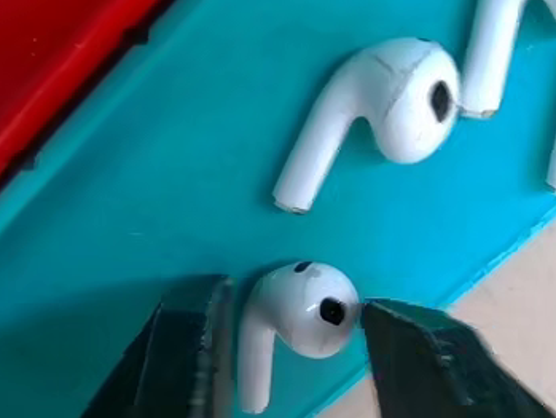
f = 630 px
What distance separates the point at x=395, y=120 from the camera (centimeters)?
8.4 cm
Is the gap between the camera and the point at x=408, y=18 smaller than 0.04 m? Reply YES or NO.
NO
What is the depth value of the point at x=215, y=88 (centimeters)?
8.5 cm
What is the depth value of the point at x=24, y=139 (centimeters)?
6.3 cm
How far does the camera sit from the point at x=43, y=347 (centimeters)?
8.8 cm
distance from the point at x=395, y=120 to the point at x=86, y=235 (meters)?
0.045 m
